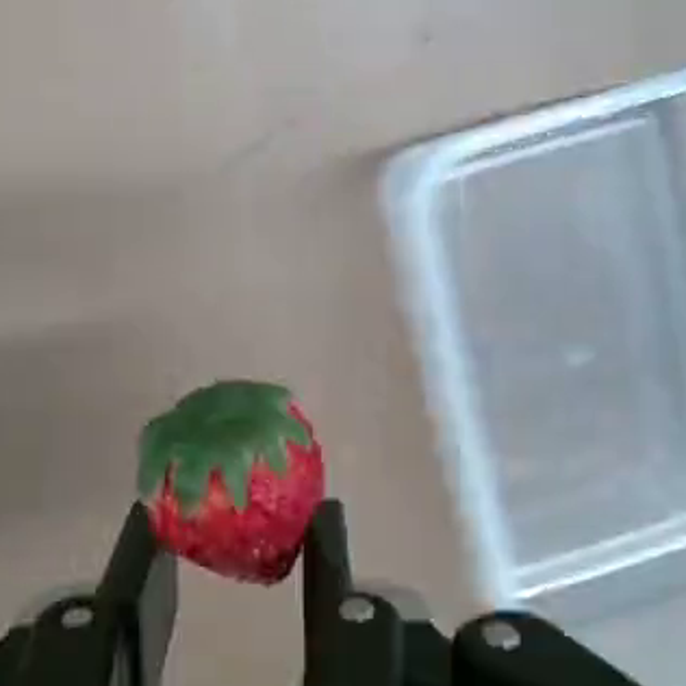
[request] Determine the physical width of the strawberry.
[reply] roughly 1.2 inches
